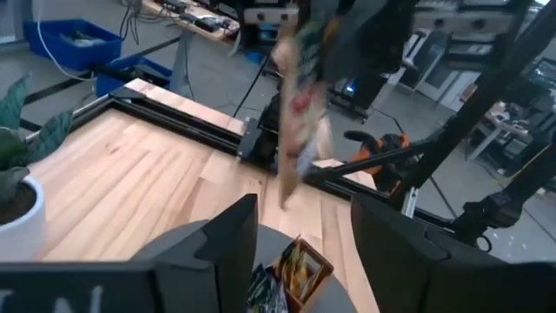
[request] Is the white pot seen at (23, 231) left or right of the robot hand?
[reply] The answer is left.
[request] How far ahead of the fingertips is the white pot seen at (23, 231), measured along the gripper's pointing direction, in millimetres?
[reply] It's 164mm.
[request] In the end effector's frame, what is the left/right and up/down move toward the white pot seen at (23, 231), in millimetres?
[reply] The gripper should go 294mm left and 125mm down.
